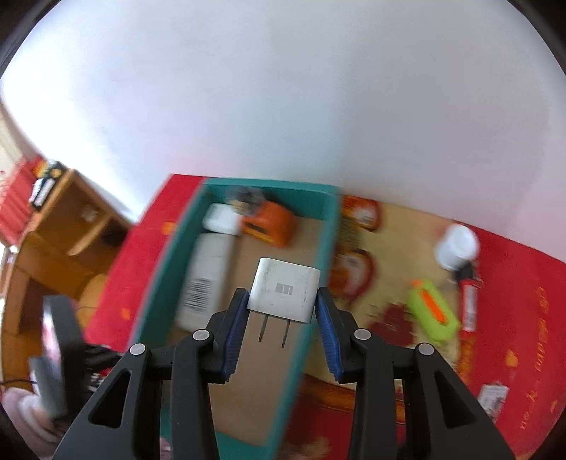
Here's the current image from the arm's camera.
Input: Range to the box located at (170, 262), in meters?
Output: Its depth is about 0.247 m.
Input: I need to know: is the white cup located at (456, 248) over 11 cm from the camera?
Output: Yes.
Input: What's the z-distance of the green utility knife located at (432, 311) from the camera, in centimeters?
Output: Somewhere near 18.0 cm.
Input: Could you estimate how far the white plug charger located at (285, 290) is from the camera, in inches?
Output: Close to 4.1 in.
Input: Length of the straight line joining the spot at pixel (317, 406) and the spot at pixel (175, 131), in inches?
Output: Straight line: 16.8 in.
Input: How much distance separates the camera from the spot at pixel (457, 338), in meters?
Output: 0.169 m, roughly.
